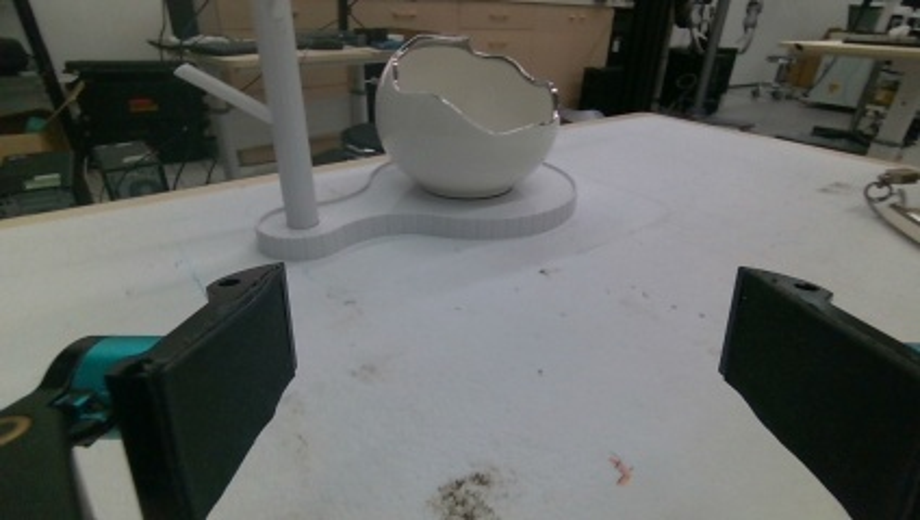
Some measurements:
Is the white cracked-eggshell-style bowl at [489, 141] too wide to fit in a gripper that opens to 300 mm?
Nope

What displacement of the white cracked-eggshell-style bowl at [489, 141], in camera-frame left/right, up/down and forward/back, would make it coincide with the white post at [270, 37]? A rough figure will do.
119 mm left; 41 mm up; 55 mm back

